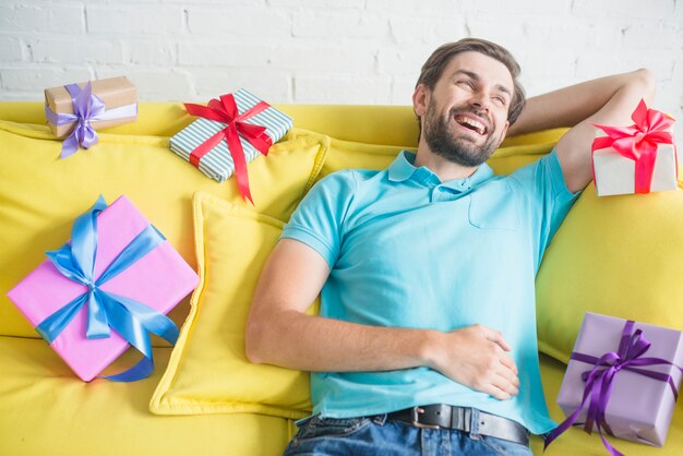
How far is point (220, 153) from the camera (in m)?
1.757
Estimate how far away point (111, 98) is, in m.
1.771
